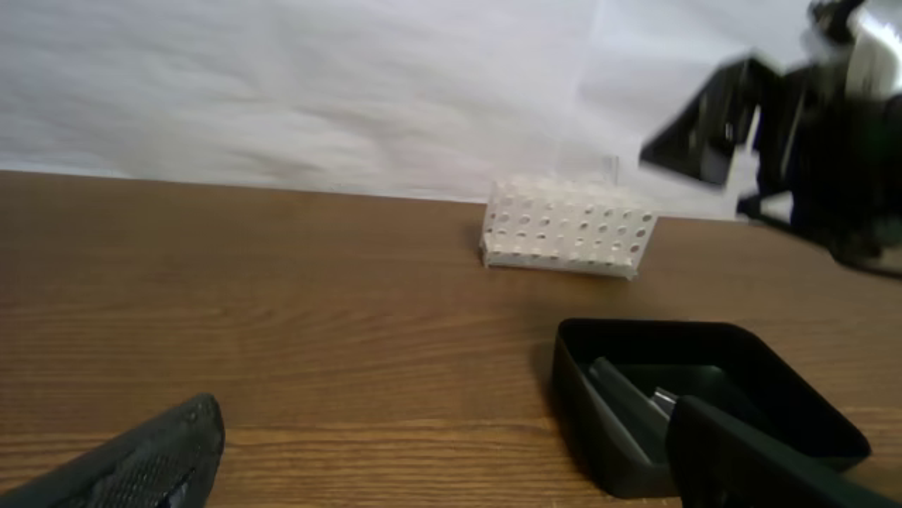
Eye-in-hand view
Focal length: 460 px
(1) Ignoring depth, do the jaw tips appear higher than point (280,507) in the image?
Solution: Yes
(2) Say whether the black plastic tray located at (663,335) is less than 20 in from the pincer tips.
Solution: Yes
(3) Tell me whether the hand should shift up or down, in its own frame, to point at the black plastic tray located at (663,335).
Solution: Down
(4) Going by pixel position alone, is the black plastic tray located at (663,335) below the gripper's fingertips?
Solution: No
